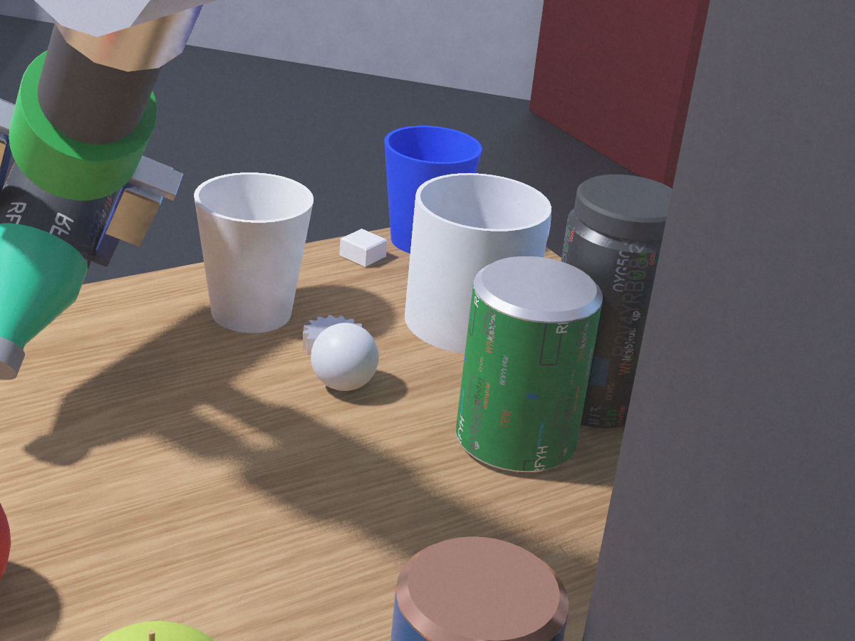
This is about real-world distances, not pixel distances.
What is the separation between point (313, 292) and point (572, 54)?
2.322m

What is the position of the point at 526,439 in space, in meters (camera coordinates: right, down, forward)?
(0.057, 0.068, 0.742)

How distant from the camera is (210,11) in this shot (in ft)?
11.397

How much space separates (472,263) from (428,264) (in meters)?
0.033

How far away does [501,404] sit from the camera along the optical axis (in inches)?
28.93

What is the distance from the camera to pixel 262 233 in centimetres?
82.3

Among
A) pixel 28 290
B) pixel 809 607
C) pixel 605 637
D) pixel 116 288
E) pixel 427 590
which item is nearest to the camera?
pixel 809 607

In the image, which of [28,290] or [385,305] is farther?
[385,305]

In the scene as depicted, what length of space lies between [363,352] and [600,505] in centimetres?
17.3

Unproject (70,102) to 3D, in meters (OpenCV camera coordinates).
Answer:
(-0.163, -0.100, 0.590)

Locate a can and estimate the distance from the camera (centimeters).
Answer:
[527, 363], 71.7 centimeters

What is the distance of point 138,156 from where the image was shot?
25.32 inches

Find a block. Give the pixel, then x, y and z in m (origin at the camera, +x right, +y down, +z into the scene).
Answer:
(363,248), at (-0.048, -0.054, 0.961)

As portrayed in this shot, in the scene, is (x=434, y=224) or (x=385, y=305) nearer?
(x=434, y=224)

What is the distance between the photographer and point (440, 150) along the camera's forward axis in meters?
1.010

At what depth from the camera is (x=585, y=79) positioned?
10.169 feet

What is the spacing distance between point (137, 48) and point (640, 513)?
291 mm

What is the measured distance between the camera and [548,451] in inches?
29.56

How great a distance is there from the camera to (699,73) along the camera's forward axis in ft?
1.222
